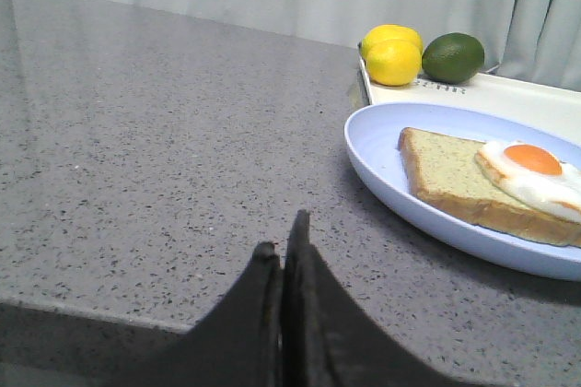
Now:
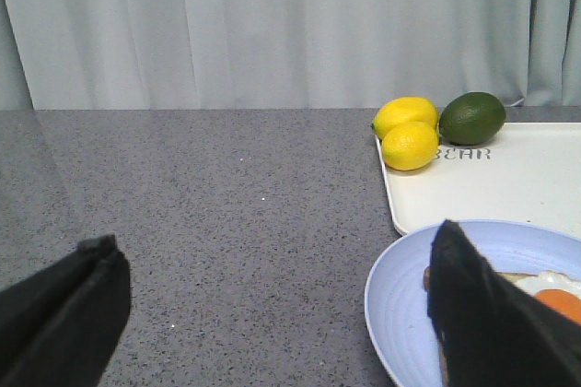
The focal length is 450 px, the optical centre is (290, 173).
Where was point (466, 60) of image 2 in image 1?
[453, 17]
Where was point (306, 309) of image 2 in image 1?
[280, 145]
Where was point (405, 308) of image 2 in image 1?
[378, 157]
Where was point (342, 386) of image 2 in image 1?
[310, 193]
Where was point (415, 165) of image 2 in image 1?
[397, 79]
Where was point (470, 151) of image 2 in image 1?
[446, 87]
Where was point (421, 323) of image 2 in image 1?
[391, 169]
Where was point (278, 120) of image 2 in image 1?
[264, 37]
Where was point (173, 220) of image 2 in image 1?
[149, 72]
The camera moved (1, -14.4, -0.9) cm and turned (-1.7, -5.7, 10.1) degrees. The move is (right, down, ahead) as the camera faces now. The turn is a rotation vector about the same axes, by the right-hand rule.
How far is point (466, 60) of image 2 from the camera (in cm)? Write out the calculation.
Match in image 1: (453, 17)
Lens distortion: small
Without the rotation = (453, 17) rotated by (1.7, 5.7, -10.1) degrees = (475, -36)
Shift in y = -36 - 60 = -96 px
Pixels from centre = -36 - 173 = -209 px
Depth = (focal length * move down - pixels from centre * move ahead) / shift = (450 * (-14.4) - (-209) * (-0.9)) / (-96) = (-6480 - 188.1) / (-96) = -6668.1 / (-96) = 69.5 cm
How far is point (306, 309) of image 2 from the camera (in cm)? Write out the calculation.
Match in image 1: (280, 145)
Lens distortion: small
Without the rotation = (280, 145) rotated by (1.7, 5.7, -10.1) degrees = (319, 130)
Shift in y = 130 - 309 = -179 px
Pixels from centre = 130 - 173 = -43 px
Depth = (focal length * move down - pixels from centre * move ahead) / shift = (450 * (-14.4) - (-43) * (-0.9)) / (-179) = (-6480 - 38.7) / (-179) = -6518.7 / (-179) = 36.4 cm
